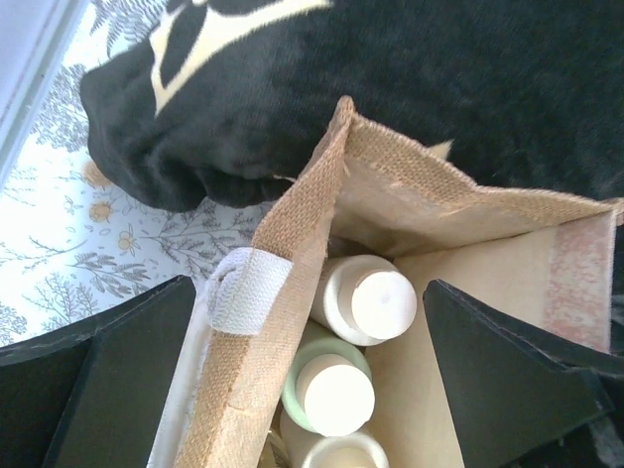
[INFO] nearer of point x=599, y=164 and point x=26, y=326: point x=599, y=164
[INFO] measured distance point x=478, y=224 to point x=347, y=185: 7.8cm
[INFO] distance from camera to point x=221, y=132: 26.3cm
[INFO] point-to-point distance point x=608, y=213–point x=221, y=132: 22.6cm
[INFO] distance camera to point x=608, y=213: 17.9cm
